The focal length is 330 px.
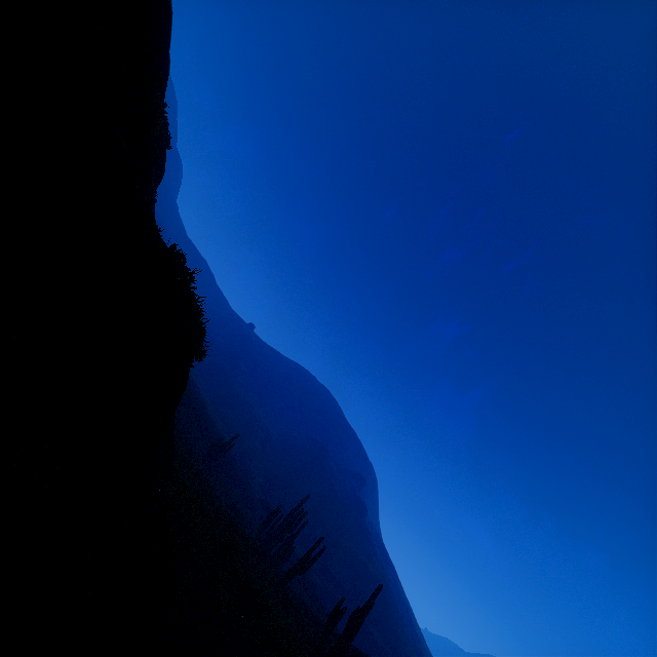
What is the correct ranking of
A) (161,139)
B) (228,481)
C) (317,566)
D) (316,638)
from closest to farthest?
(161,139)
(316,638)
(228,481)
(317,566)

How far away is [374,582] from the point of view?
5425 cm

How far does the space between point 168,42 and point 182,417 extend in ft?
106

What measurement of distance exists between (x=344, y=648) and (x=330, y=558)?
4310 cm

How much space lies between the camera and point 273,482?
58.2 metres

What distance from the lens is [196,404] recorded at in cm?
3891

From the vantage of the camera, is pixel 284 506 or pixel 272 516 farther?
pixel 284 506

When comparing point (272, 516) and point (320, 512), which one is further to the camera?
point (320, 512)

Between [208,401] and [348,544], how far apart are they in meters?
35.7

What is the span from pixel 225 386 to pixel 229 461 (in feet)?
107

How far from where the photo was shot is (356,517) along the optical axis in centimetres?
6719

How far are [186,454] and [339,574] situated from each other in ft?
134

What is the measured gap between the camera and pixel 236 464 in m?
44.1

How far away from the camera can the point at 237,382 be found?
7931cm

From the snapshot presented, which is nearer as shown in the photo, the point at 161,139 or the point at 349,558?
the point at 161,139

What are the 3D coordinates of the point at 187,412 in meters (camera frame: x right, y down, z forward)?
(-15.60, 9.25, 36.31)

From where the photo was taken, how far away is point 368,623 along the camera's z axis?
46.0m

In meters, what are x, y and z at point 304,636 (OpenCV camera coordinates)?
(-1.08, 13.87, 14.77)

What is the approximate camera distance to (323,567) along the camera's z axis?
1962 inches

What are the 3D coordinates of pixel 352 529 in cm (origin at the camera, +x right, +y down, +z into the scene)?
(466, 3874, 6341)

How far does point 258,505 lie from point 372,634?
82.3ft

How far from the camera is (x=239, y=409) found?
2709 inches

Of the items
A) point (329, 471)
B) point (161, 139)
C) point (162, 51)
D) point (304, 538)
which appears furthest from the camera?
point (329, 471)
